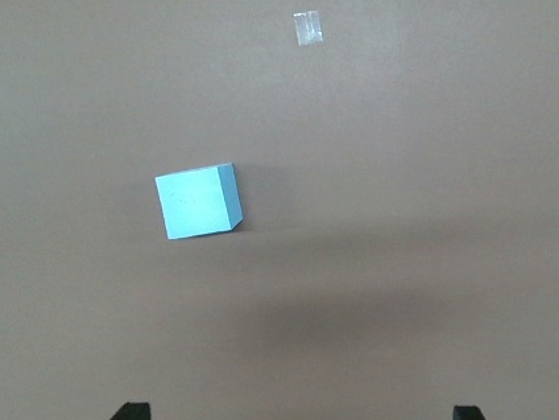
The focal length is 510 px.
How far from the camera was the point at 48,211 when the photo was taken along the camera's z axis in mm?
568

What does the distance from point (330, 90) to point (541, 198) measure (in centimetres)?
24.5

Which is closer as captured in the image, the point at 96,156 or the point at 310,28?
the point at 310,28

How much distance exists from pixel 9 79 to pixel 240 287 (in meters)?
0.313

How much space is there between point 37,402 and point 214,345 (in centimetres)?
21.9

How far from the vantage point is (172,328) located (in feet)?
1.885

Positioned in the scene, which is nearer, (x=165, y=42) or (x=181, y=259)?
(x=165, y=42)

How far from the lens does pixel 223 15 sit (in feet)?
1.677

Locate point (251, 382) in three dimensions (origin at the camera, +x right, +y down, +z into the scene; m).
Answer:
(-0.031, 0.193, 0.575)

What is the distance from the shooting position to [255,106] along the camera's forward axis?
0.523m

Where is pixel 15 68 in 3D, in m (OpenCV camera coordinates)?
(-0.263, -0.142, 0.545)

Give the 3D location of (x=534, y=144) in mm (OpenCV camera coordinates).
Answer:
(259, -67, 495)

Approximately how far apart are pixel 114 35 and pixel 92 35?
0.069 ft

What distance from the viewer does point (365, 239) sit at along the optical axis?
53.2cm

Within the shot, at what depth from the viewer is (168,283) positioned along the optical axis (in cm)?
56.6

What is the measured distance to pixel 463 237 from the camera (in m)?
0.519

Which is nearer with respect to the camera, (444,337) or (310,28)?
(310,28)

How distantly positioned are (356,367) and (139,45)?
406 mm

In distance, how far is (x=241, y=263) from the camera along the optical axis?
55.3cm

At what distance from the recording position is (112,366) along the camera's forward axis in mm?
590

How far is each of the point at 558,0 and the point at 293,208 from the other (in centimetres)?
33.1
